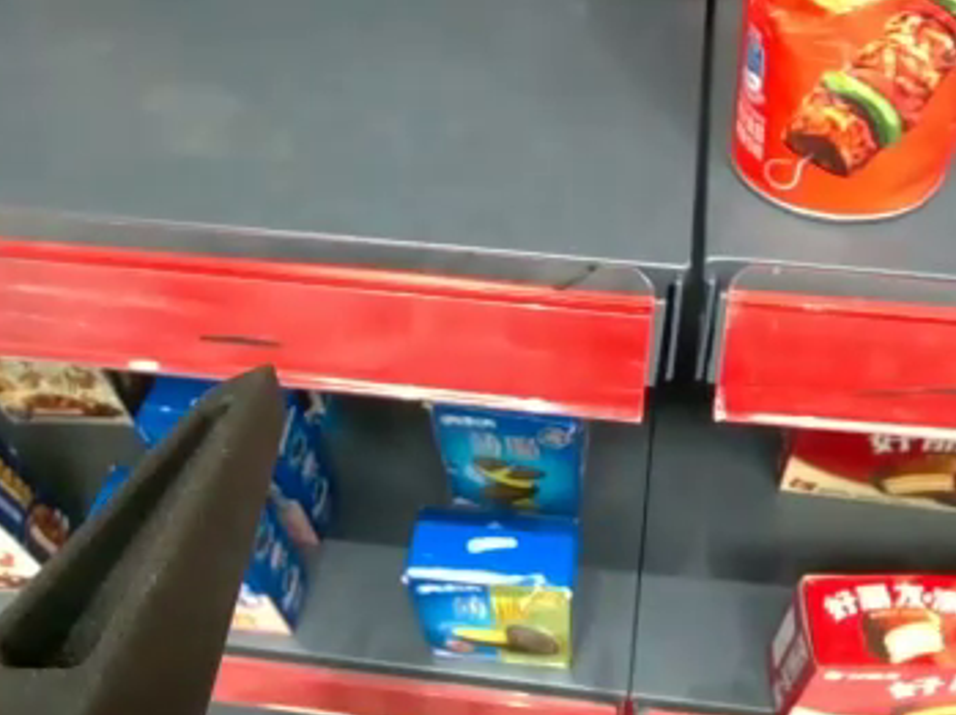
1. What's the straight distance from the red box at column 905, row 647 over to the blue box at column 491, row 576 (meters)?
The distance of the red box at column 905, row 647 from the blue box at column 491, row 576 is about 0.23 meters.
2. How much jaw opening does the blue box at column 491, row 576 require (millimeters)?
The blue box at column 491, row 576 measures 93 millimeters across.
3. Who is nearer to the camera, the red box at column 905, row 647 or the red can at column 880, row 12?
Between the red box at column 905, row 647 and the red can at column 880, row 12, the one more in the foreground is the red can.
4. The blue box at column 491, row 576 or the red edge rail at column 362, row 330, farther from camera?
Given the blue box at column 491, row 576 and the red edge rail at column 362, row 330, the farther one from the lens is the blue box.
